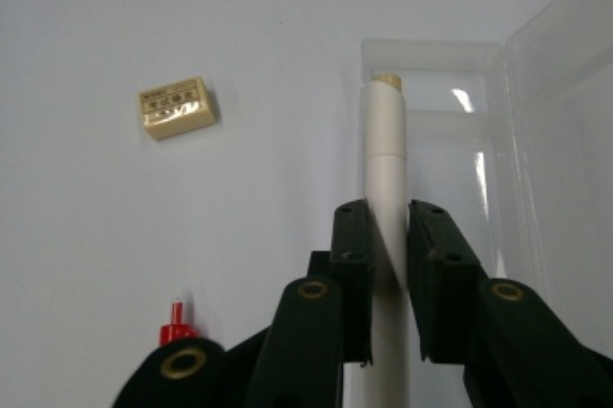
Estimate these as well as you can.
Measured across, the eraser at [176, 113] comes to 3.2 centimeters.
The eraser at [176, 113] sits 17.9 centimeters from the camera.
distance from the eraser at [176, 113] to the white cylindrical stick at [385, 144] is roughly 12.9 centimeters
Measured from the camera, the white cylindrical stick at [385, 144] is 9.4 centimeters away.
